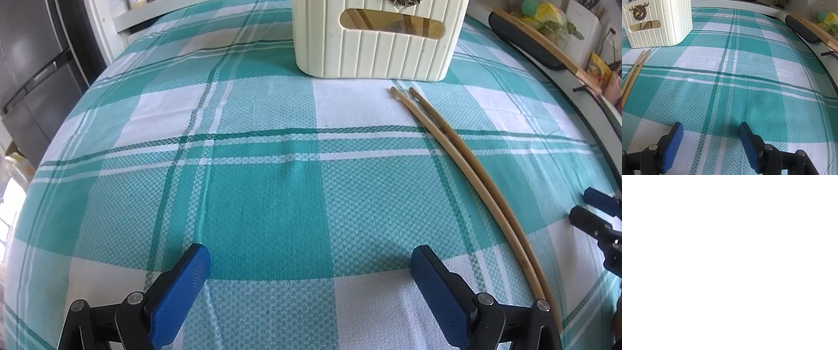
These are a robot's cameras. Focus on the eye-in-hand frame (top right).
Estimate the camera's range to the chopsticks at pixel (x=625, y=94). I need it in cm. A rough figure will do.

Its depth is about 12 centimeters.

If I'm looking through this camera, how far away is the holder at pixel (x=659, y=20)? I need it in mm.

Maybe 173 millimeters.

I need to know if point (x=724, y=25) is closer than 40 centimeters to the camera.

yes

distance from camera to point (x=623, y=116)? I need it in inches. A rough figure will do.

Looks like 4 inches.

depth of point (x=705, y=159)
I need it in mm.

Point (x=705, y=159) sits about 96 millimeters away.

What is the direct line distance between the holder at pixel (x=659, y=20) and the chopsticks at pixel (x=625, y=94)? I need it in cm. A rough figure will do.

Roughly 16 centimeters.

